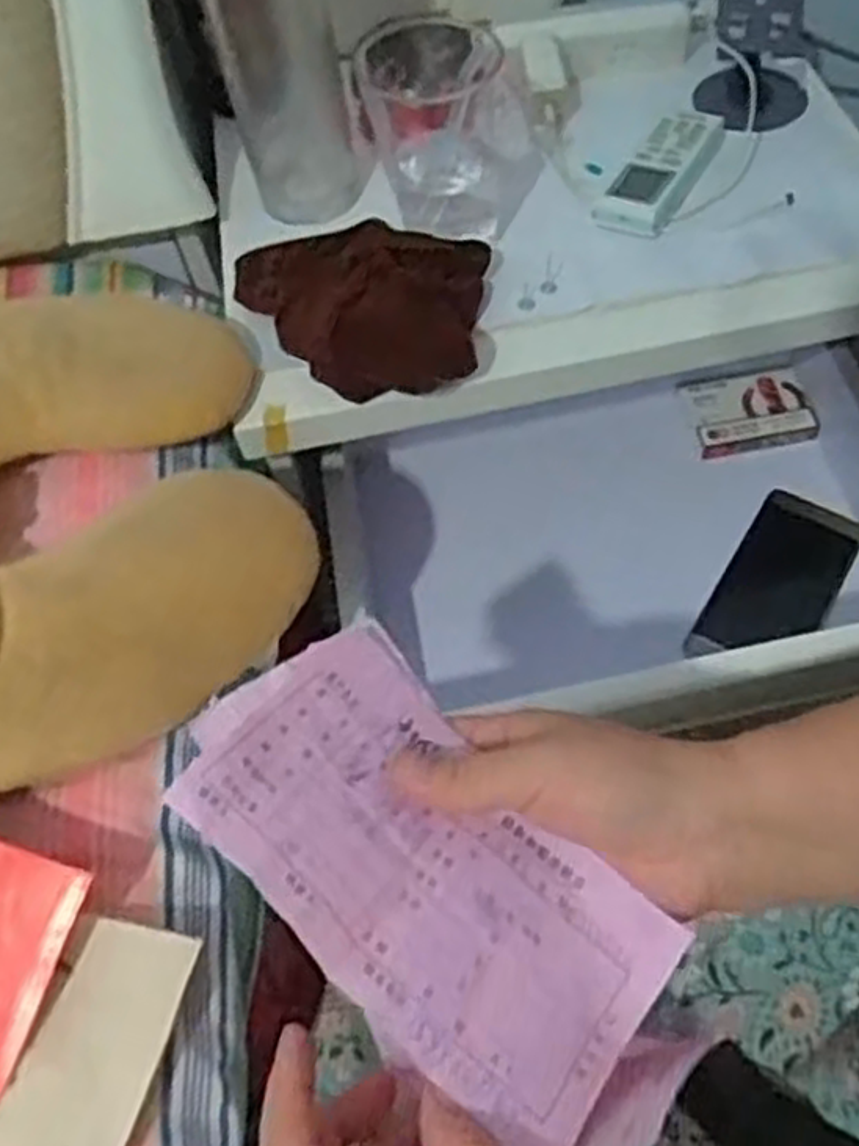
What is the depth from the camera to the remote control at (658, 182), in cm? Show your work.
Opposite edges: (704, 114), (618, 231)
Actual size parallel to the image plane ≈ 9.7 cm
Size in pixels = √((704 - 618)² + (231 - 114)²) = 145 px
Focal length ≈ 1050 px
Depth = focal length × actual size / size in pixels = 1050 × 9.7 / 145 = 70.2 cm
